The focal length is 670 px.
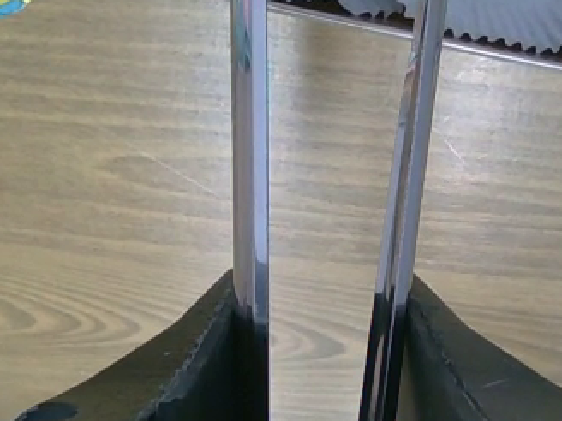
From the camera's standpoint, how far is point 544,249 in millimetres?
263

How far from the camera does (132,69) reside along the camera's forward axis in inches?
9.91

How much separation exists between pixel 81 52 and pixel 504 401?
0.214 m

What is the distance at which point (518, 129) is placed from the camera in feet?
0.807

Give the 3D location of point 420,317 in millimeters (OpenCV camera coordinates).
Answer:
(25, 19, 117)

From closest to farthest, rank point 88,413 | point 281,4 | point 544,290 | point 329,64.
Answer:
point 88,413 < point 281,4 < point 329,64 < point 544,290

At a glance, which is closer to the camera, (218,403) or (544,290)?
(218,403)

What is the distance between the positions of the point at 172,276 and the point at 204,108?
0.241 feet

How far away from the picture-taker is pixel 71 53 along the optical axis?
9.91 inches

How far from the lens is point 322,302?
0.922ft

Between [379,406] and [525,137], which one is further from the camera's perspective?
[525,137]

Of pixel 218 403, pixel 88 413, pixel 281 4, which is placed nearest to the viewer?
pixel 88 413

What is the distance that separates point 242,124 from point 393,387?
0.053 meters

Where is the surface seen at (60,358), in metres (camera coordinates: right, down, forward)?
(-0.099, 0.067, 0.304)

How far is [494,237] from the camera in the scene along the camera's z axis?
0.863 ft

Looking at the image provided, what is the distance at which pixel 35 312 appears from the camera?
0.971 ft

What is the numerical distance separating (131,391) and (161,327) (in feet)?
0.693

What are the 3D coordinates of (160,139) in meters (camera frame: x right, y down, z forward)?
(-0.046, -0.027, 0.261)

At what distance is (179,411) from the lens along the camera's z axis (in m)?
0.079

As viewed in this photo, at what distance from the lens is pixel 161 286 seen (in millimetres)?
285

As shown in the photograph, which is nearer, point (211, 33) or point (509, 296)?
point (211, 33)

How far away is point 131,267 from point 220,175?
5.7 centimetres
